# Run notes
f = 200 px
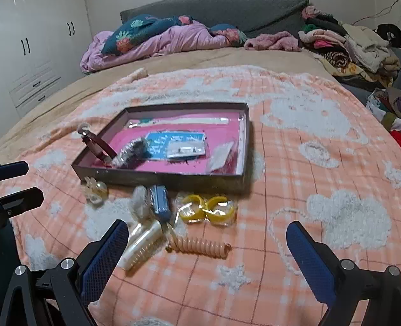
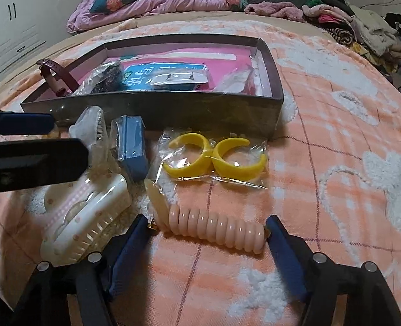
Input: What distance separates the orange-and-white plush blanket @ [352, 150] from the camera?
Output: About 13.8 centimeters.
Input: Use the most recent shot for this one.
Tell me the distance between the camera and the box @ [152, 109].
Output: About 14.5 centimeters.
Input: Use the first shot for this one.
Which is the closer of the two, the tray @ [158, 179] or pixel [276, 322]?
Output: Pixel [276, 322] is nearer.
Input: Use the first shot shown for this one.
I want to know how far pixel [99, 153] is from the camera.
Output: 34.9 centimeters, roughly.
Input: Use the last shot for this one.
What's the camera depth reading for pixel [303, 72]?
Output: Looks like 25.4 centimeters.
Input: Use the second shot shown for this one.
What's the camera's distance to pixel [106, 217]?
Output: The camera is 10.5 centimeters from pixel [106, 217].
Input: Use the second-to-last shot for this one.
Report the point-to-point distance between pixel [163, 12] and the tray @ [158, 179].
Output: Straight line: 228.4 centimeters.
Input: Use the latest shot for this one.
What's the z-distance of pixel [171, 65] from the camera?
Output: I'd estimate 25.3 centimeters.
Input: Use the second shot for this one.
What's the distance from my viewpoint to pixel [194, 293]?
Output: It's roughly 8.4 centimeters from the lens.
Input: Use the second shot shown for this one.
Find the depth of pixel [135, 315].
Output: 7.5 centimeters or so.
